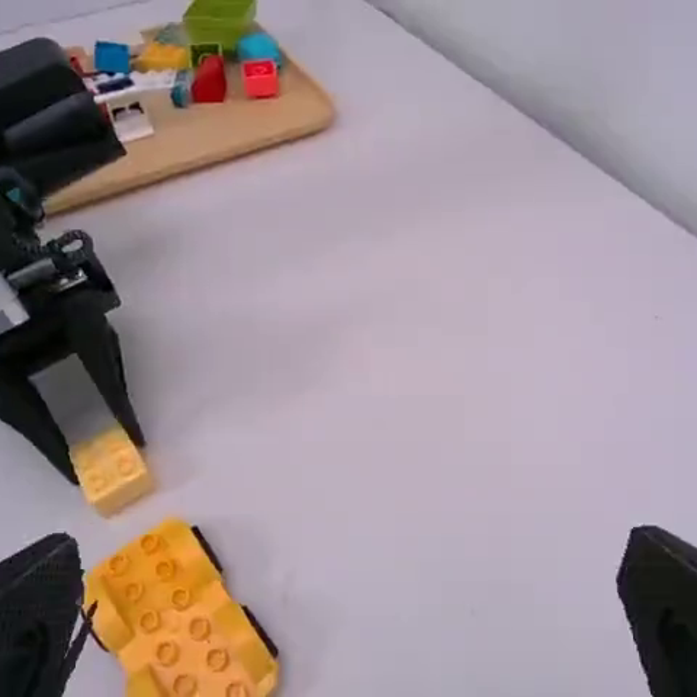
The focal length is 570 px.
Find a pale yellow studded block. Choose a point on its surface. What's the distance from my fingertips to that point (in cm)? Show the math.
Where the fingertips would meet: pixel (354, 563), depth ≈ 9.5 cm
Pale yellow studded block: pixel (113, 478), depth ≈ 29.3 cm
Forward = object depth − fingertip depth = 29.3 − 9.5 = 19.8 cm
Right of the fingertips ≈ -12.3 cm
Down from the fingertips ≈ 2.9 cm
Total distance = √(forward² + right² + down²) = √(19.8² + (-12.3)² + 2.9²) = 23.5 cm
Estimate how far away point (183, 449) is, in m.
0.33
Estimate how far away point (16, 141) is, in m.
0.29
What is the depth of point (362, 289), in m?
0.40
